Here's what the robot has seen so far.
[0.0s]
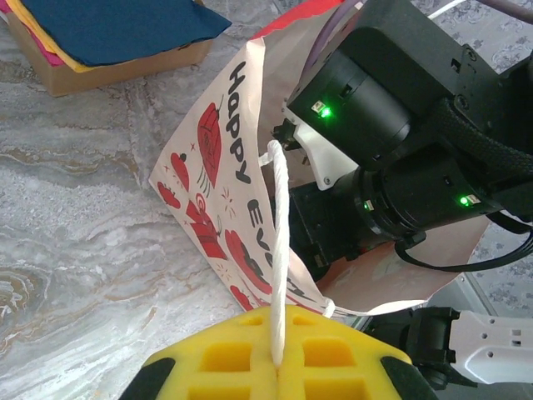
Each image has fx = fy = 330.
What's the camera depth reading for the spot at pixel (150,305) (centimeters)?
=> 34.6
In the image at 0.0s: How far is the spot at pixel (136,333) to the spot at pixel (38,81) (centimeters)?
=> 28.9
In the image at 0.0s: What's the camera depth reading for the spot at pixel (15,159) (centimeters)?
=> 31.9
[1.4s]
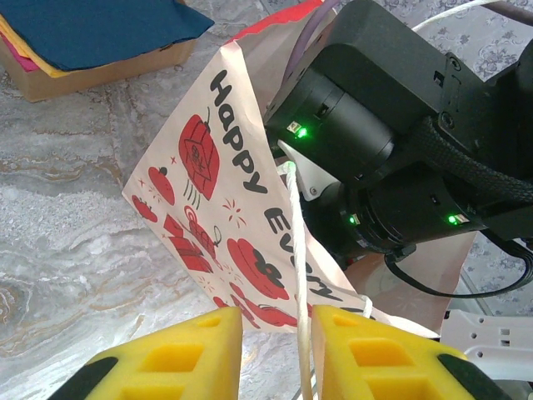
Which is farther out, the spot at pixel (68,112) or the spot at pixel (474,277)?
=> spot at pixel (474,277)
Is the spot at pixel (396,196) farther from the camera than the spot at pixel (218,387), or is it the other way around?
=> spot at pixel (396,196)
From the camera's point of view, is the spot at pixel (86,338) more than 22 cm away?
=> yes
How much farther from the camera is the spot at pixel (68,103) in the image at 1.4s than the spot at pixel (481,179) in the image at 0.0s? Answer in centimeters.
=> 20.6
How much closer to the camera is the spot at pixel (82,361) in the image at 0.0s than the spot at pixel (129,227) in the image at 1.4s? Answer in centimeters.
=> 5.8
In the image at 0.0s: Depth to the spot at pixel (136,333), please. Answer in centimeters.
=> 33.2
